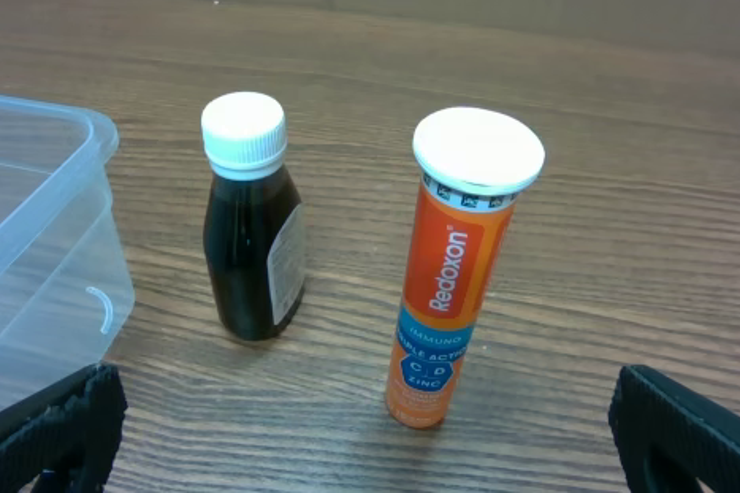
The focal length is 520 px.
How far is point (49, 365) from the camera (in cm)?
19.9
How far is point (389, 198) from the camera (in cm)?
32.7
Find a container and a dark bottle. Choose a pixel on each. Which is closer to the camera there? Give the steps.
Container: pixel (479, 151), depth ≈ 13.2 cm
Dark bottle: pixel (254, 230), depth ≈ 19.9 cm
Compare the depths: 13.2 < 19.9
Closer to the camera: container
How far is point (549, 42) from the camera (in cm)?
53.3
